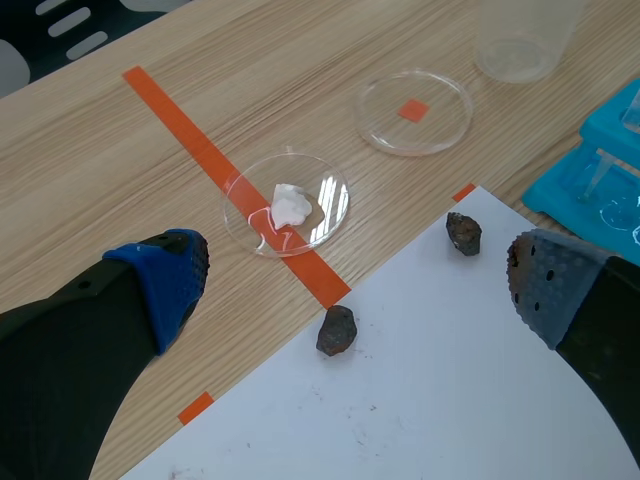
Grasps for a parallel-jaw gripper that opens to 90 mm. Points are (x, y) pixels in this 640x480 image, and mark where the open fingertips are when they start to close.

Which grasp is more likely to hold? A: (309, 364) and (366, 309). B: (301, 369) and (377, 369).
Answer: A

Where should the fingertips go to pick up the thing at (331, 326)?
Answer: [[306, 323], [374, 345]]

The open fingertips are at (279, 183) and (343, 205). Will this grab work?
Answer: No

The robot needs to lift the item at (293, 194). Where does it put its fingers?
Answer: [[259, 211], [327, 208]]

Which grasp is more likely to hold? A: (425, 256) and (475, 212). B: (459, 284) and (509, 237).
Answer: A

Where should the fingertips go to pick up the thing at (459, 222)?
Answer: [[450, 283], [473, 200]]

